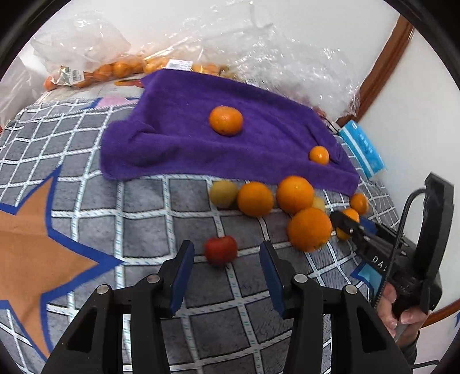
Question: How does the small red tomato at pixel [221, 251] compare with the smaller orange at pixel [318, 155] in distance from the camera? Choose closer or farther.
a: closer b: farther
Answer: a

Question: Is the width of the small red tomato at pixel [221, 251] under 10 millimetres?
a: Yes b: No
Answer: b

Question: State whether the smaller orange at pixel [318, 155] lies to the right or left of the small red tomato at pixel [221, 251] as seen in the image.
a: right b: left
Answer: a

